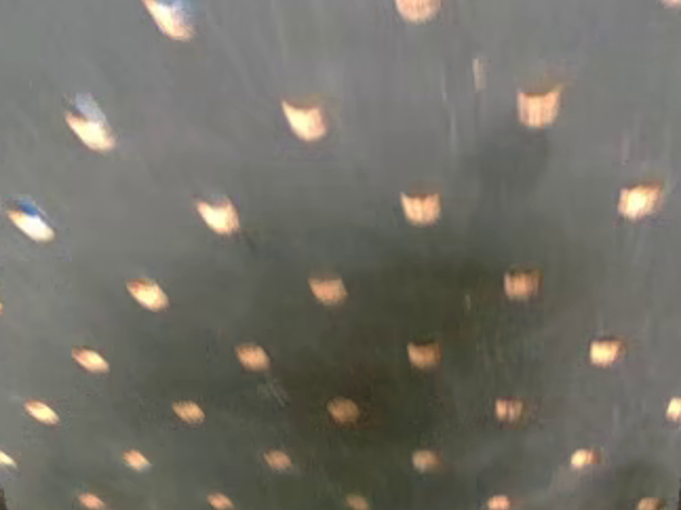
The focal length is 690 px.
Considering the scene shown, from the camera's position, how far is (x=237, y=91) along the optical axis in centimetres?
8.0

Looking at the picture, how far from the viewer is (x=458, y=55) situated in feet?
0.250

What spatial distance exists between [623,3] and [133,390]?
8.9 centimetres

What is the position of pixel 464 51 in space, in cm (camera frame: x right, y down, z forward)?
(1.4, -2.2, 7.6)

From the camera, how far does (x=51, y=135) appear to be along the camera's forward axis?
85 mm

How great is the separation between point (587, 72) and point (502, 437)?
0.206 feet

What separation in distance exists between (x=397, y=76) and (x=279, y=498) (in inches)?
3.33

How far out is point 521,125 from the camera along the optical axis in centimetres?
8.0

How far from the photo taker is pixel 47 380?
0.366 ft

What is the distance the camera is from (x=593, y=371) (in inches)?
4.07

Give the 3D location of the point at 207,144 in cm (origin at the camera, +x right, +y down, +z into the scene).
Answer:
(-1.6, -1.4, 8.5)

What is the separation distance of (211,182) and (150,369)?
1.47 inches

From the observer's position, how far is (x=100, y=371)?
10.9 cm

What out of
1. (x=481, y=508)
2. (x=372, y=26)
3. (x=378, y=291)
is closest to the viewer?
(x=372, y=26)

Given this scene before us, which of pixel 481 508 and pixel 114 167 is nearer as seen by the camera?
pixel 114 167

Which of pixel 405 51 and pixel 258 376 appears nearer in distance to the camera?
pixel 405 51

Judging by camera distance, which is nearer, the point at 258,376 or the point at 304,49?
the point at 304,49

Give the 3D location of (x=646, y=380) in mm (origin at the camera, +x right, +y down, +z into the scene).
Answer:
(46, 19, 104)

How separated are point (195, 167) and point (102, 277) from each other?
24 millimetres

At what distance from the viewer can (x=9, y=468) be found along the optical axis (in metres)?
0.128

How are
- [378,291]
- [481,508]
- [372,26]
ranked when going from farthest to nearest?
1. [481,508]
2. [378,291]
3. [372,26]

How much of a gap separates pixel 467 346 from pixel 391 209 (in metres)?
0.027

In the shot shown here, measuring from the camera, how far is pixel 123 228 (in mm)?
92
